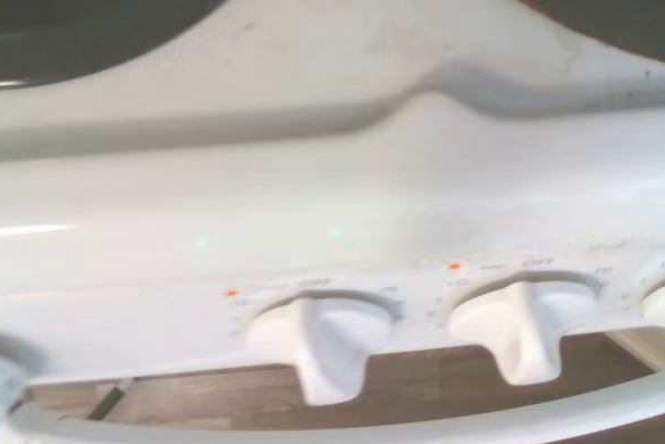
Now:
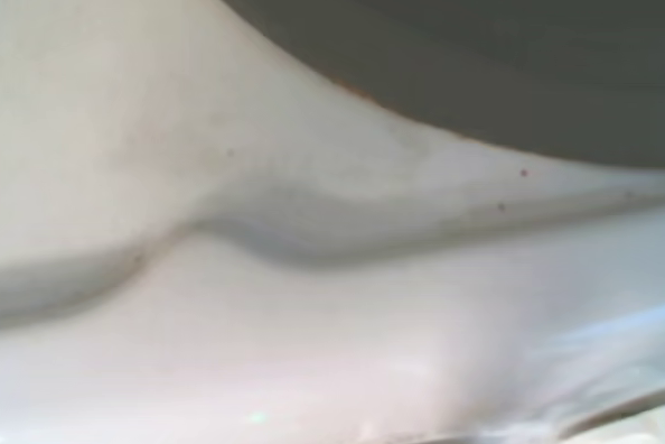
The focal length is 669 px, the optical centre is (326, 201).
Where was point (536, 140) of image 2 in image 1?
[659, 50]
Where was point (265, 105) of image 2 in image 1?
[471, 15]
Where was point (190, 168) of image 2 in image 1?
[418, 53]
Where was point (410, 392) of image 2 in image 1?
[557, 210]
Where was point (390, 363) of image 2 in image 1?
[547, 185]
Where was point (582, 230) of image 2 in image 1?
out of view
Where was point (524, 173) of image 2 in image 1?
[647, 73]
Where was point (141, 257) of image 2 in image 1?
[385, 108]
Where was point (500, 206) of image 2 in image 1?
[629, 95]
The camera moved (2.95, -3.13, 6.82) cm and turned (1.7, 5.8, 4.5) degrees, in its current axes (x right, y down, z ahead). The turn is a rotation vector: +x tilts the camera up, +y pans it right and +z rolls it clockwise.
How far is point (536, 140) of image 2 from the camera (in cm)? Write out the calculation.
In image 1: (659, 50)
Lens distortion: small
Corrected for the turn = (659, 50) rotated by (-1.7, -5.8, -4.5) degrees = (565, 55)
Disparity in y = 55 - 140 = -85 px
Pixels from centre = 55 - 201 = -146 px
Depth = (focal length * move down - pixels from centre * move ahead) / disparity = (669 * (-3.13) - (-146) * 6.82) / (-85) = (-2093.97 - (-995.72)) / (-85) = -1098.25 / (-85) = 12.9 cm
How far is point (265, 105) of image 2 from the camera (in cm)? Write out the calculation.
In image 1: (471, 15)
Lens distortion: small
Corrected for the turn = (471, 15) rotated by (-1.7, -5.8, -4.5) degrees = (387, 31)
Disparity in x = 387 - 265 = 122 px
Pixels from centre = 387 - 326 = 61 px
Depth = (focal length * move right - pixels from centre * move ahead) / disparity = (669 * 2.95 - 61 * 6.82) / 122 = (1973.55 - 416.02) / 122 = 1557.53 / 122 = 12.8 cm
